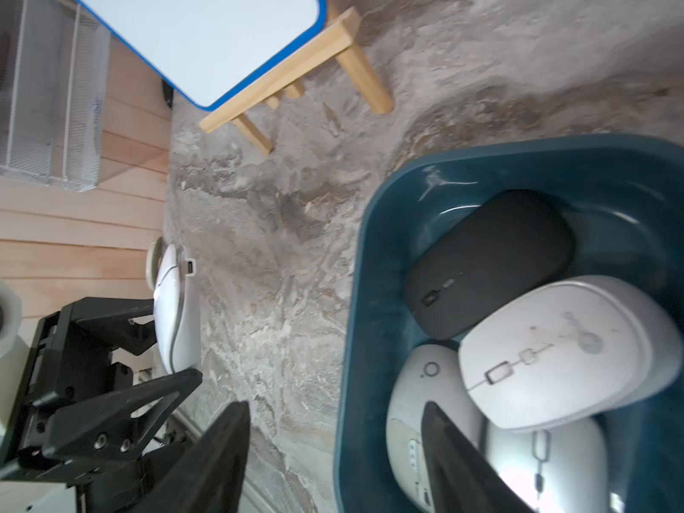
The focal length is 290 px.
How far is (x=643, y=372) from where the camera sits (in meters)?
0.133

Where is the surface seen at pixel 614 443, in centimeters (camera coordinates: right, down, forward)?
(15.1, 9.6, 16.4)

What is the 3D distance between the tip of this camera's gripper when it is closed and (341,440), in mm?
137

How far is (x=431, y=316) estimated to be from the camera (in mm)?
211

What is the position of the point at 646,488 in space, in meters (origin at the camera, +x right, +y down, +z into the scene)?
(0.149, 0.106, 0.146)

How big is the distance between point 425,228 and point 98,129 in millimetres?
668

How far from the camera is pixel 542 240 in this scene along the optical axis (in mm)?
174

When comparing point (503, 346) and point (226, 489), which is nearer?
point (226, 489)

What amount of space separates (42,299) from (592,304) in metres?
0.835

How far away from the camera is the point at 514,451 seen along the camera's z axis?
0.173 metres

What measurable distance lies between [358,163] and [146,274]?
1.891 ft

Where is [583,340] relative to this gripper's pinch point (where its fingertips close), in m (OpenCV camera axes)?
(0.121, -0.011, 0.049)

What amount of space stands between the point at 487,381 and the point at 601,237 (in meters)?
0.102

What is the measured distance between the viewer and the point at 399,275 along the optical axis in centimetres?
23.1

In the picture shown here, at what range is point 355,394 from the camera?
0.710 ft

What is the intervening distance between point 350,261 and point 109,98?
689 mm

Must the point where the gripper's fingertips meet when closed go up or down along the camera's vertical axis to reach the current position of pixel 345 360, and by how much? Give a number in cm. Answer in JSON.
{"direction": "down", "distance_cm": 2.1}

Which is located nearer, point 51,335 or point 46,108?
point 51,335

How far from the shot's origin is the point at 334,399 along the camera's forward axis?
29.4 centimetres

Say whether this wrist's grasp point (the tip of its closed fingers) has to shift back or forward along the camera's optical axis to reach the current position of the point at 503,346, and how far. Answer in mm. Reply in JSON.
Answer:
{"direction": "forward", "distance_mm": 71}

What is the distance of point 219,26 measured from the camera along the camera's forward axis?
216 mm

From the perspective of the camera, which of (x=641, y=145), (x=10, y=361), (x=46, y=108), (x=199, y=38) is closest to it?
(x=641, y=145)

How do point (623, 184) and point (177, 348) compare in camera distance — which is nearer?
point (623, 184)

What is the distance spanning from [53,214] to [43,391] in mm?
583

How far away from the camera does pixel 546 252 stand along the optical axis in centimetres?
17.3

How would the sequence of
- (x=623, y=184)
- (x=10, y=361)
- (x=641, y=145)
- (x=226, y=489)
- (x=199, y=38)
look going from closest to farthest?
1. (x=226, y=489)
2. (x=641, y=145)
3. (x=623, y=184)
4. (x=10, y=361)
5. (x=199, y=38)

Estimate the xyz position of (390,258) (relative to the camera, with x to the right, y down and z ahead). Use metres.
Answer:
(0.037, 0.002, 0.222)
